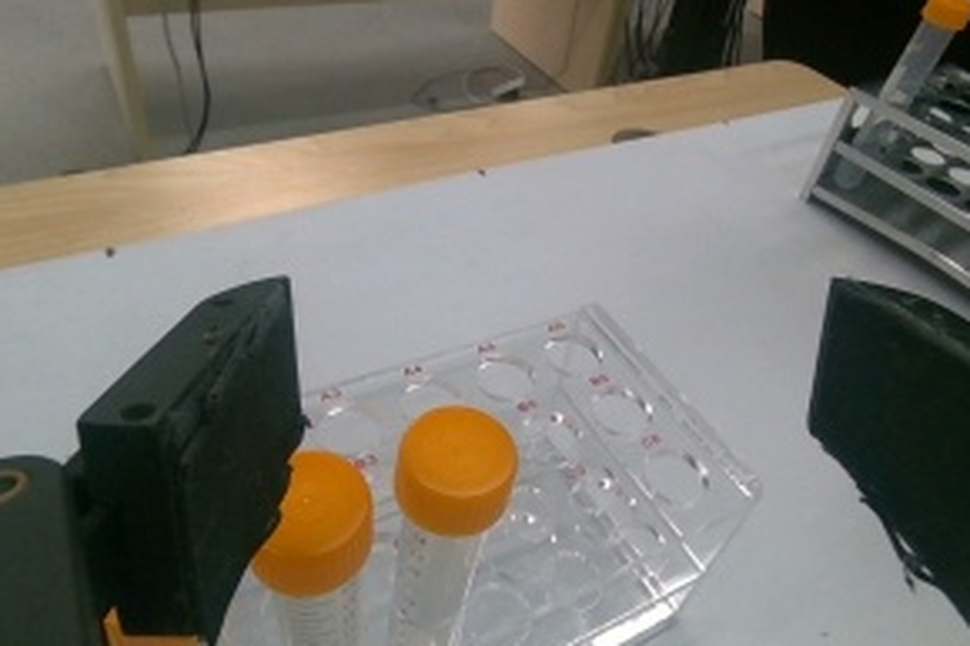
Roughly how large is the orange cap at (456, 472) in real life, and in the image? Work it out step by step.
True size ≈ 2.2 cm
Endpoints: (456, 406), (456, 533)
Apparent size = 533 - 406 = 127 px
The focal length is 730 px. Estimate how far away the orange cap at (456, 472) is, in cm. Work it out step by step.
Depth = focal length · true size / apparent size = 730 · 2.2 / 127 = 12.6 cm
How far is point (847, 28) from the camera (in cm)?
126.0
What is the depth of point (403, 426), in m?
0.192
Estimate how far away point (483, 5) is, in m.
2.568
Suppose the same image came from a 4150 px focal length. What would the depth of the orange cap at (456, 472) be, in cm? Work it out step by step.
Depth = focal length · true size / apparent size = 4150 · 2.2 / 127 = 71.9 cm
